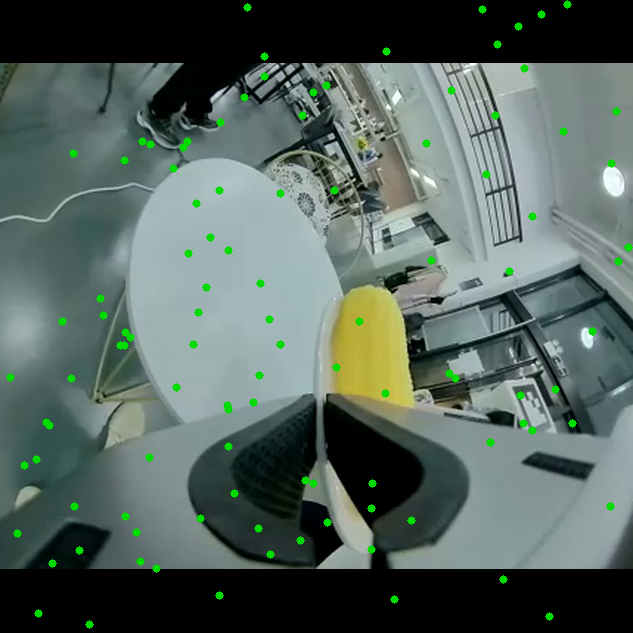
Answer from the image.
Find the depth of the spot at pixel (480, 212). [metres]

Roughly 3.89 meters from the viewpoint.

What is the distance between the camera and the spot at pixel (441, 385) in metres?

The depth is 3.59 meters.

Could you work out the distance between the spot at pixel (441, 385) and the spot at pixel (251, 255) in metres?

Roughly 4.21 meters in a straight line.

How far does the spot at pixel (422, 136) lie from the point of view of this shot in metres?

I'd say 3.83 meters.

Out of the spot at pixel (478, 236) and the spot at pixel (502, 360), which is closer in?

I'd say the spot at pixel (502, 360).

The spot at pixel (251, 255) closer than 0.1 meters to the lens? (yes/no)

no

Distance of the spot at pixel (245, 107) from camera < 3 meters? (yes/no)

yes

